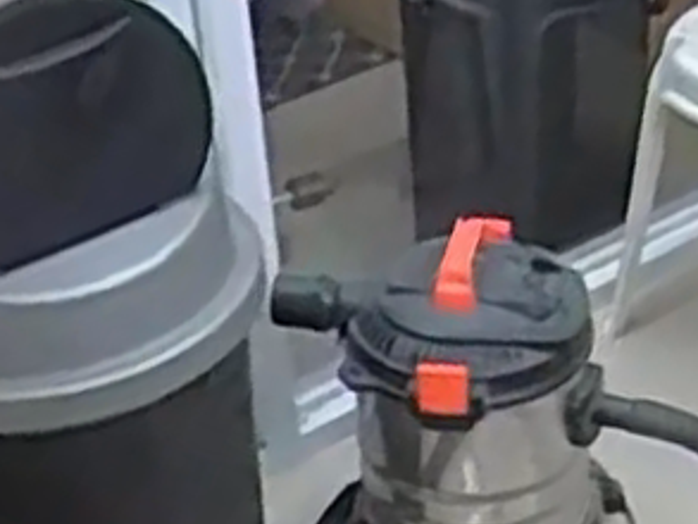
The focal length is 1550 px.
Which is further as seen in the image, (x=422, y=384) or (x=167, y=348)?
(x=422, y=384)

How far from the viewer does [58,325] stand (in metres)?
1.29

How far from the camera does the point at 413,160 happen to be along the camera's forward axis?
2.83m

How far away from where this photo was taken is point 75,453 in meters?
1.38

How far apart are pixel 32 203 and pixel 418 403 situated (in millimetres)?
459

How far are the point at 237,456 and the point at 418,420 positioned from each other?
0.629ft

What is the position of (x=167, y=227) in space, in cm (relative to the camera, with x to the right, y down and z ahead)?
(-15.4, -2.9, 134.2)

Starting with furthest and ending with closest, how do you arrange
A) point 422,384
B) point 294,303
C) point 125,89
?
point 294,303, point 422,384, point 125,89

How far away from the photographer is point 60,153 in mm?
1290

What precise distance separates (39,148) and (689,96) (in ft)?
2.92

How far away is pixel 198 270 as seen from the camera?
53.94 inches

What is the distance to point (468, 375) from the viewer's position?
1.57 meters

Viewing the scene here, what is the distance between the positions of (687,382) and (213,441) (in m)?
0.85

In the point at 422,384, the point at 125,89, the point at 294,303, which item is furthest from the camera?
the point at 294,303

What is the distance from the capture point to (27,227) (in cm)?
129.4

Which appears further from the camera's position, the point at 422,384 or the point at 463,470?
the point at 463,470

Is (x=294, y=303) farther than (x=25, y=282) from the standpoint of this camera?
Yes

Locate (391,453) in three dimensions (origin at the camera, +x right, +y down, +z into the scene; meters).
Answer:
(0.045, 0.203, 1.641)

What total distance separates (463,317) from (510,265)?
9.1 centimetres

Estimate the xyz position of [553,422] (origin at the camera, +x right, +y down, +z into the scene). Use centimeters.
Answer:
(21.9, 17.2, 165.1)

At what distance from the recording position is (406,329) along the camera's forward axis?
163.0 cm

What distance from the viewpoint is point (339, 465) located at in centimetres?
203.9

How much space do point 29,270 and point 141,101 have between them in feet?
0.55
